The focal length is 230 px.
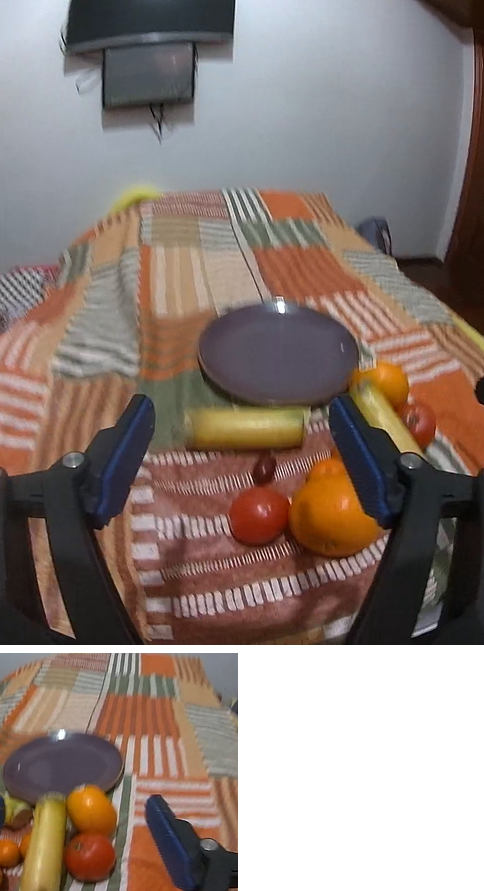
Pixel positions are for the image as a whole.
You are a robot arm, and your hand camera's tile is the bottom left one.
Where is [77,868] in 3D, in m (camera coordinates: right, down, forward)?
(-0.035, 0.091, 0.201)

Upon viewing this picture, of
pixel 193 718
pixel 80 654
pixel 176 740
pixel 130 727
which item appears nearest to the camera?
pixel 176 740

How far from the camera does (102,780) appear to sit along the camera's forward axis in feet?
1.092

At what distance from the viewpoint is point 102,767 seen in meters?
0.359

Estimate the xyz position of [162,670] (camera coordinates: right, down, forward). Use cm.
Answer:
(14.7, -31.0, 66.3)

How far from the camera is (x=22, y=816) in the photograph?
26.5 cm

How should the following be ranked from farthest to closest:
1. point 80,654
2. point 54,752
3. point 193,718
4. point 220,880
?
point 80,654 > point 193,718 > point 54,752 > point 220,880

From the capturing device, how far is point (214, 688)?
143.4 cm

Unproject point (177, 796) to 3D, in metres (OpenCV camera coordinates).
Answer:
(0.084, 0.036, 0.321)

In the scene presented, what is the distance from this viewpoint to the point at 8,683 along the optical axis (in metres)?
0.648

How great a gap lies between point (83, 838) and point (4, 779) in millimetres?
181

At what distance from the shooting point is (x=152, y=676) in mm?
638

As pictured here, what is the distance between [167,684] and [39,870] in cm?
58.2

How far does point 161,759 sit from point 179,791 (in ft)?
0.249

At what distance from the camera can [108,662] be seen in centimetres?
68.0

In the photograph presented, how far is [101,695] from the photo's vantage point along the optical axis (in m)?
0.567

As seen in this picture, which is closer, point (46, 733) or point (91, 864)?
point (91, 864)

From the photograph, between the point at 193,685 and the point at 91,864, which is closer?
the point at 91,864

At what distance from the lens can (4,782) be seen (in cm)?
31.3

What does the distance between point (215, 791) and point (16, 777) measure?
12.06 inches

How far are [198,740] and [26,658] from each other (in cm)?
136.4

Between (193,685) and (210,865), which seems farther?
(193,685)

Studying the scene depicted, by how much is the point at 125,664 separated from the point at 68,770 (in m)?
0.477
